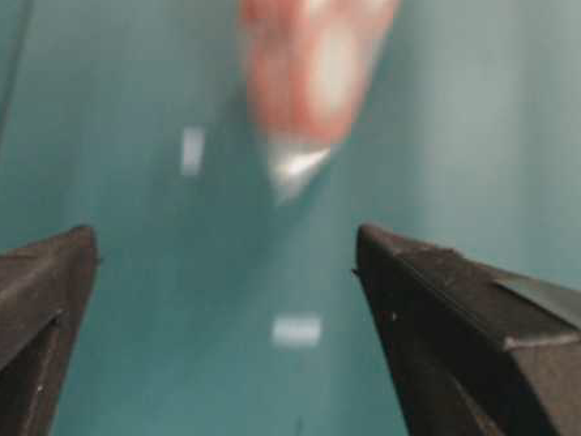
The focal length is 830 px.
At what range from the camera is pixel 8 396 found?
0.404ft

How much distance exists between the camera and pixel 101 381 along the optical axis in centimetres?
28.3

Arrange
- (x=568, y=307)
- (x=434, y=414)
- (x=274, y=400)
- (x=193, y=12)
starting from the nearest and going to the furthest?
(x=568, y=307), (x=434, y=414), (x=274, y=400), (x=193, y=12)

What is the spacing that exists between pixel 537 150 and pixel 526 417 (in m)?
0.265

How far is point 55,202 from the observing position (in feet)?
1.032

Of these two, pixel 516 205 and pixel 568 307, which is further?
pixel 516 205

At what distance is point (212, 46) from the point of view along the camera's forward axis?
0.353 metres

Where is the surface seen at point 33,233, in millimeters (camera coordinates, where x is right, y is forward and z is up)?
(-97, 308, -6)

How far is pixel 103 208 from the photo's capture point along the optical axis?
1.031 ft

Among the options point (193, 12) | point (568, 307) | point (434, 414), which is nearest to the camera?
point (568, 307)

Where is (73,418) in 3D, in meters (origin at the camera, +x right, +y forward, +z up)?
(-0.073, 0.277, -0.067)

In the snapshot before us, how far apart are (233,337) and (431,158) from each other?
0.351 ft

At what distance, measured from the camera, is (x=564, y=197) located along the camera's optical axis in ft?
1.064

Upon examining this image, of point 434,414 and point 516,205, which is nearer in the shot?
point 434,414

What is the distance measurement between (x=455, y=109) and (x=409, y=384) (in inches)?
8.72

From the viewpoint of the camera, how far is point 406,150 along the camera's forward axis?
1.087ft

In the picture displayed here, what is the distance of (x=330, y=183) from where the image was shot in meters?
0.323

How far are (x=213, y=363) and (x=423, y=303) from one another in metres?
0.182

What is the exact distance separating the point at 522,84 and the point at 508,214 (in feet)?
0.208

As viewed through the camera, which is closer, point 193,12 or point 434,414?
point 434,414

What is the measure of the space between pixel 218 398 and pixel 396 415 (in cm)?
6.0

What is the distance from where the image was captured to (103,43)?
0.352 meters

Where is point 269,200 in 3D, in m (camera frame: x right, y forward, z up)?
(-0.008, 0.319, 0.007)
